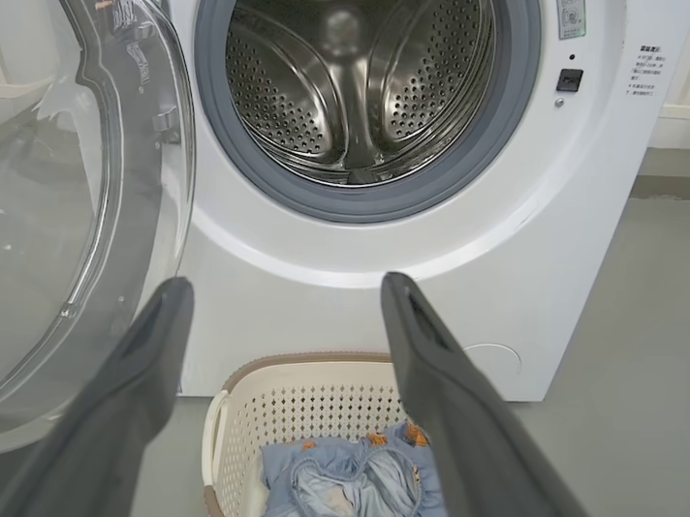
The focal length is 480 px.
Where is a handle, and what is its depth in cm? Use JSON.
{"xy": [212, 425], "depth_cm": 44.8}
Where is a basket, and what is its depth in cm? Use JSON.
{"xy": [298, 396], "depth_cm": 56.6}
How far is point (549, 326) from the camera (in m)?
0.57
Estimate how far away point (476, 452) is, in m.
0.07
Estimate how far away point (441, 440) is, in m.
0.08
